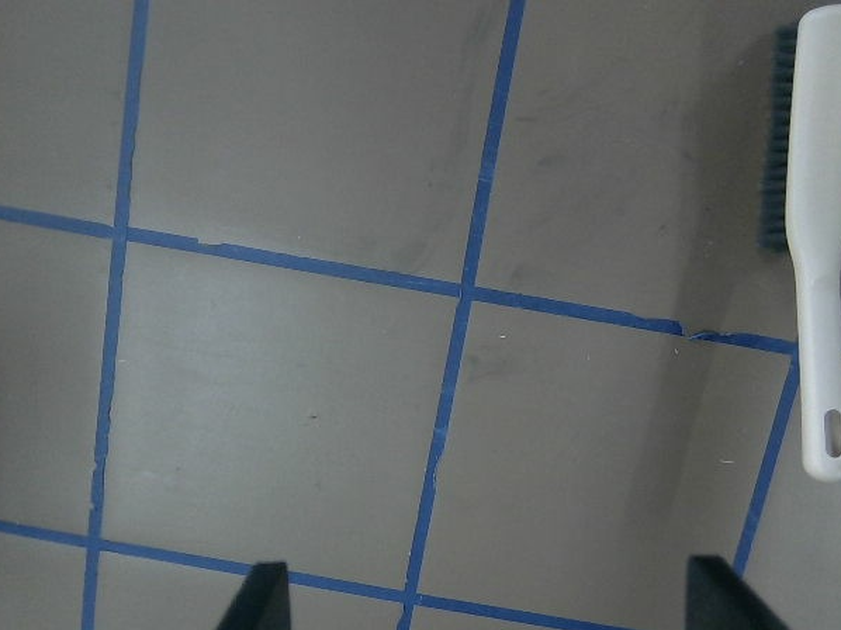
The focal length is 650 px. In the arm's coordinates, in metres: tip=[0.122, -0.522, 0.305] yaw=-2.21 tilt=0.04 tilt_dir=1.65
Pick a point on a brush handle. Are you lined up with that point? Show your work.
Brush handle: pixel (831, 42)
Spot straight below the gripper: (468, 367)
Gap right in the image ~ 0.208 m
Gap up in the image ~ 0.198 m
Image right, in the arm's axes = (cos(yaw), sin(yaw)) = (cos(-2.21), sin(-2.21)) = (-0.597, -0.803)
Image up, in the arm's axes = (-sin(yaw), cos(yaw)) = (0.803, -0.597)
Move = gap right * image right + gap up * image up = 0.208 * (-0.597, -0.803) + 0.198 * (0.803, -0.597) = (0.035, -0.285) m
New position = tip + move = (0.122, -0.522) + (0.035, -0.285) = (0.157, -0.807) m
Length of the move = sqrt(0.035**2 + (-0.285)**2) = 0.287 m
Lined up (within 0.02 m)? 0.287 >= 0.02, so no
